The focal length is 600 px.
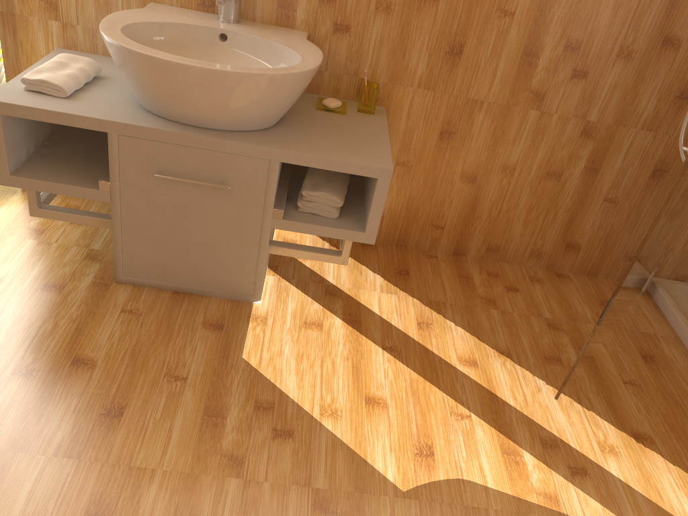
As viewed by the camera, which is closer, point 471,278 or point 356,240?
point 356,240

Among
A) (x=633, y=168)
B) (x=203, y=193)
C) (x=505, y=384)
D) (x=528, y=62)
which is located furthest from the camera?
(x=633, y=168)

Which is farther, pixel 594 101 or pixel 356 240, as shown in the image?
pixel 594 101

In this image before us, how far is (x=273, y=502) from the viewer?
1424 millimetres

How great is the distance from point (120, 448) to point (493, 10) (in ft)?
5.60

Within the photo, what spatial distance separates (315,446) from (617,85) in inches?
62.3

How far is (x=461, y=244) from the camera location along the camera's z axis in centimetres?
246

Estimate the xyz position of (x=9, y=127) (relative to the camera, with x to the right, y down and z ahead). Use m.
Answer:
(-0.95, -0.37, 1.69)

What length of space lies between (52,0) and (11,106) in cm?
53

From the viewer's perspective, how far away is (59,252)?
6.67 feet

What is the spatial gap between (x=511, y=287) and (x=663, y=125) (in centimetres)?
80

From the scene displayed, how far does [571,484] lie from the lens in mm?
1627

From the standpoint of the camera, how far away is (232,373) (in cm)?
173

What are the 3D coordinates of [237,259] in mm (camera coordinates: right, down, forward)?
(-340, 5, 1903)

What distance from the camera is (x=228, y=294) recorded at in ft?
6.50

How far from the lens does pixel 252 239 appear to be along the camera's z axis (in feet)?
6.10

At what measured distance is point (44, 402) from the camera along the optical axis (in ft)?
5.04

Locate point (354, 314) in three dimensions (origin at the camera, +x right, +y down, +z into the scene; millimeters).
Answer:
(36, 195, 2049)

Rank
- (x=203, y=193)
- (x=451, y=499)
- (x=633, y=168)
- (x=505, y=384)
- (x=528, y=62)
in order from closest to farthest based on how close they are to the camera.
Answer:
(x=451, y=499), (x=203, y=193), (x=505, y=384), (x=528, y=62), (x=633, y=168)

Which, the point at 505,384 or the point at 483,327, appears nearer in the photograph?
the point at 505,384

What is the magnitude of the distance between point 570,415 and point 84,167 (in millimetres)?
1691

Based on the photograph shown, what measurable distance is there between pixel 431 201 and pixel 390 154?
59cm

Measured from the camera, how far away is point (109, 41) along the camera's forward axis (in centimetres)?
158
